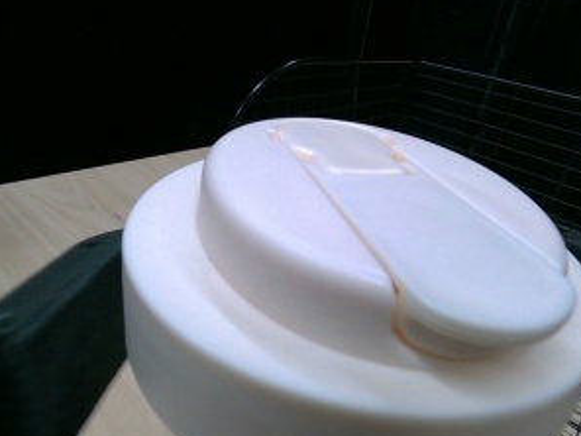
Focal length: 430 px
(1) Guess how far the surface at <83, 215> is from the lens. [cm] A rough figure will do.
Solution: Estimated at 39 centimetres.
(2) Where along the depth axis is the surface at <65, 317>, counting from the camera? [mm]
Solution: Estimated at 62 millimetres.
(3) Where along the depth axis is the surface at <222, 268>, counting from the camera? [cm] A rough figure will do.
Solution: Approximately 6 centimetres.
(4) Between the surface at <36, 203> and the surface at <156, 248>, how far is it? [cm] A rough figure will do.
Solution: Around 40 centimetres, point to point.
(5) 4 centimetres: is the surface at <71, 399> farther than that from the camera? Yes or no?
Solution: yes
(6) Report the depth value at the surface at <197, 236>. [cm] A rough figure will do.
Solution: The surface at <197, 236> sits about 7 centimetres away.
